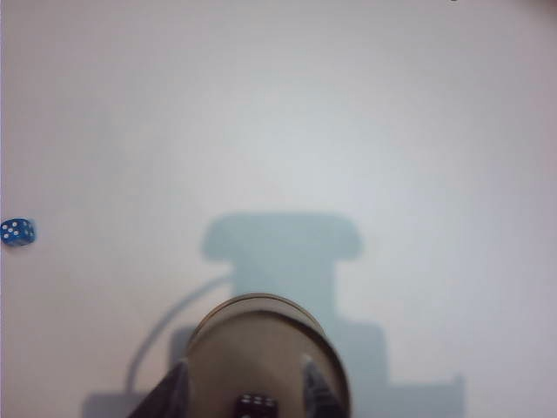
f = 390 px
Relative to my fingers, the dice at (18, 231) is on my left.
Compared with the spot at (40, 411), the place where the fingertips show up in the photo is higher.
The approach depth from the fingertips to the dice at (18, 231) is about 102 millimeters.
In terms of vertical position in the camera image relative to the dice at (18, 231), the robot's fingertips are further down.
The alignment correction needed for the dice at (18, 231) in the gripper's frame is 129 millimeters left and 35 millimeters down.
